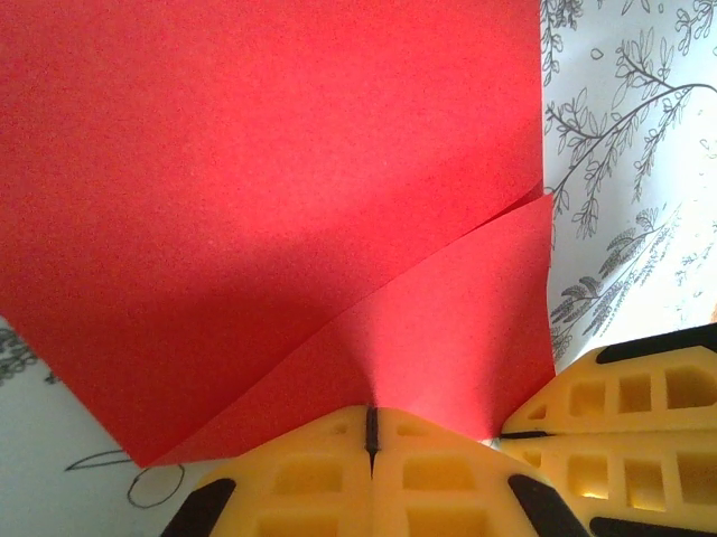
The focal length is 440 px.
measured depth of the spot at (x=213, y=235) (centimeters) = 6.4
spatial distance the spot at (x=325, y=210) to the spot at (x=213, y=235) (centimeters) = 1.9
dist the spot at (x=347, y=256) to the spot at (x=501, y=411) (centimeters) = 7.6
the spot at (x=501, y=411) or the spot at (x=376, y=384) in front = spot at (x=376, y=384)
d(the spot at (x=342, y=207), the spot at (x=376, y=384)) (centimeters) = 3.9
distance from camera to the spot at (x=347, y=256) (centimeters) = 7.9
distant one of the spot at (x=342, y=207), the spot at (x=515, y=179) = spot at (x=515, y=179)
